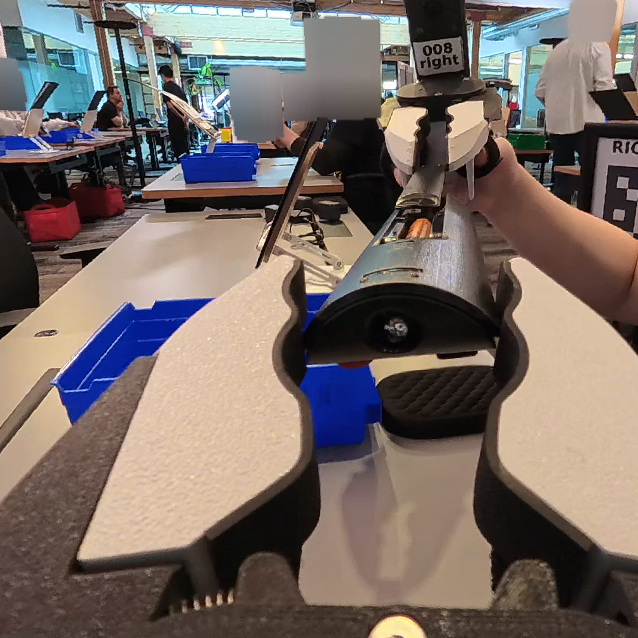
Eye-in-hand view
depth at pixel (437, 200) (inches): 7.2
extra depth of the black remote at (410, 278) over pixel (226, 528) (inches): 1.4
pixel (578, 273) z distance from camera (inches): 18.6
